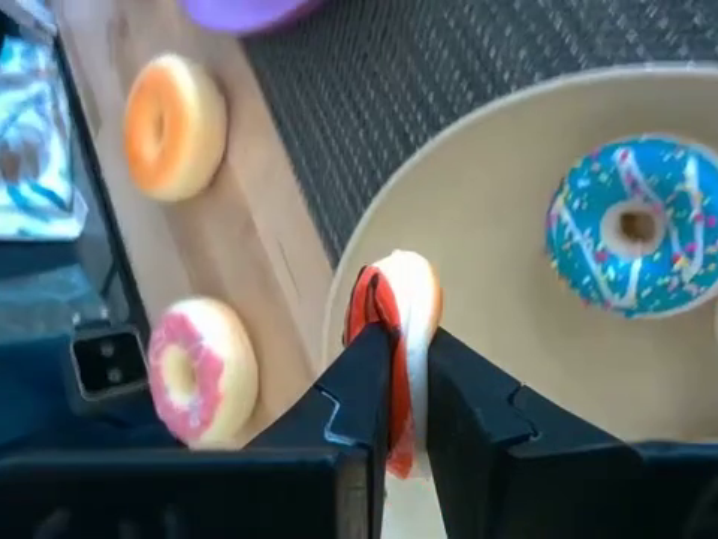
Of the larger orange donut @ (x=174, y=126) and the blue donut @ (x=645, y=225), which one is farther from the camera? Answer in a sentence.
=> The larger orange donut is the more distant one.
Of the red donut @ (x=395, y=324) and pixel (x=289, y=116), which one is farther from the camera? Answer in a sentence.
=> Pixel (x=289, y=116) is the more distant one.
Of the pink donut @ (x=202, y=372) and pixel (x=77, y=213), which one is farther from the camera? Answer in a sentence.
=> Pixel (x=77, y=213) is the more distant one.
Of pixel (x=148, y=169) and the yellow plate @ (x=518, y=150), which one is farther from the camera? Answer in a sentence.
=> Pixel (x=148, y=169) is the more distant one.
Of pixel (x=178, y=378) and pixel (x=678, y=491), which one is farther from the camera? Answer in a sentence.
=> Pixel (x=178, y=378) is the more distant one.
